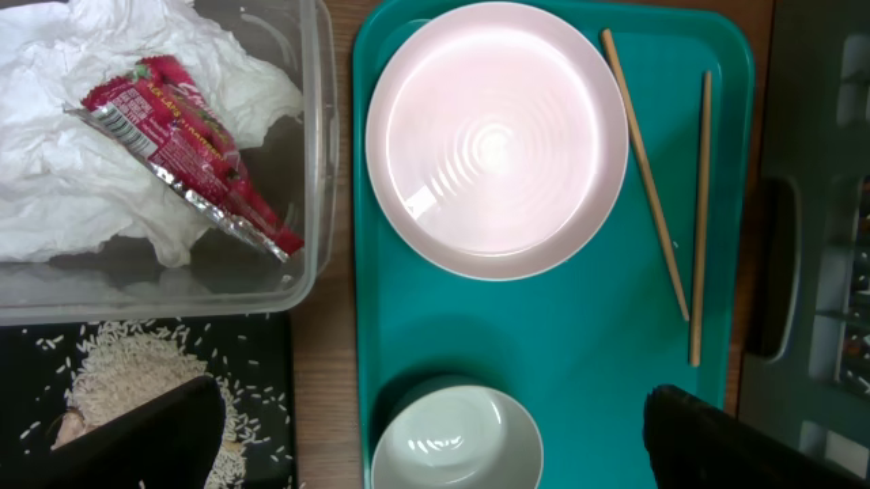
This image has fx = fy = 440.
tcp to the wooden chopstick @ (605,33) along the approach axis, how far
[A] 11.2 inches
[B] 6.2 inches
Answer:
A
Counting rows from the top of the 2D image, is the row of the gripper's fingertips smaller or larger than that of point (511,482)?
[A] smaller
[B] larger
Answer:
A
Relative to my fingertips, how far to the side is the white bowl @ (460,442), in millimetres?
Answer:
19 millimetres right.
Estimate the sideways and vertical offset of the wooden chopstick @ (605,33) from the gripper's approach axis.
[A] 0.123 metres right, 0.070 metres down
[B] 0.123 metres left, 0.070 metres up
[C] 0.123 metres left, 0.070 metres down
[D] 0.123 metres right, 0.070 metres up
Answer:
D
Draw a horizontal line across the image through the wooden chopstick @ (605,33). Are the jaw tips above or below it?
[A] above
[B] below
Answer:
B
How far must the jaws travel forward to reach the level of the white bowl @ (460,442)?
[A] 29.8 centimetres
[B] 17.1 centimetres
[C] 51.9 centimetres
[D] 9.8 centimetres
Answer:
B
